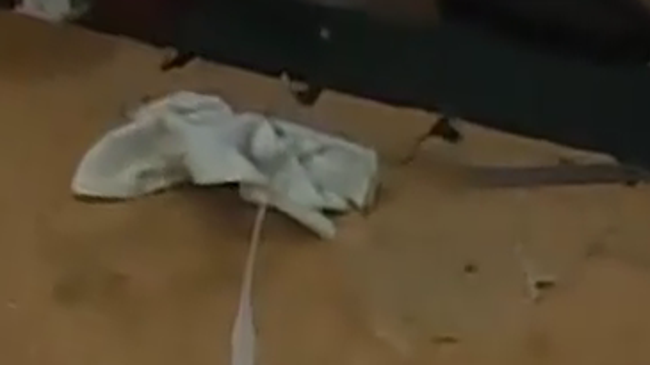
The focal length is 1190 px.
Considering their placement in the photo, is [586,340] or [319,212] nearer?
[586,340]

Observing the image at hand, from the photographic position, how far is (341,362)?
0.467 m

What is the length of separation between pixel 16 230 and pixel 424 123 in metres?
0.231

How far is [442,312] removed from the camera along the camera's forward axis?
1.654 ft

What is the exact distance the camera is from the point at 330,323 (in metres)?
0.488

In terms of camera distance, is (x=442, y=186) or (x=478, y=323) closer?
(x=478, y=323)

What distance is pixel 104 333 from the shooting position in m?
0.477

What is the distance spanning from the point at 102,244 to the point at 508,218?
188mm

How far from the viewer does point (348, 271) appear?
0.522 m

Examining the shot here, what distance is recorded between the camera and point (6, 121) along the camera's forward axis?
609mm

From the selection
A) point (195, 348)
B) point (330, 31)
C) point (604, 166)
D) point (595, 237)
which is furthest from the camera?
point (330, 31)

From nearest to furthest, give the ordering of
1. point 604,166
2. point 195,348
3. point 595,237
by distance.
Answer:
point 195,348, point 595,237, point 604,166

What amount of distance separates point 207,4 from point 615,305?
0.380 meters

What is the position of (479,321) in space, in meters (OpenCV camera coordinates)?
(0.063, 0.057, 0.499)

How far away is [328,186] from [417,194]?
45 millimetres

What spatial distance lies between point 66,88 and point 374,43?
9.84 inches

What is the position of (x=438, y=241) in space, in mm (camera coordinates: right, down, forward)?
(51, 27, 546)

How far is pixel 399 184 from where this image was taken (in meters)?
0.582

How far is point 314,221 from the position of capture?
0.544 meters

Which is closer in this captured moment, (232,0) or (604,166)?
(604,166)

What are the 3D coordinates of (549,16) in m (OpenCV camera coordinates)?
(0.232, -0.173, 1.265)

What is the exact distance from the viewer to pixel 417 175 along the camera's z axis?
0.591 m

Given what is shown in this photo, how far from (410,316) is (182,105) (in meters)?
0.164
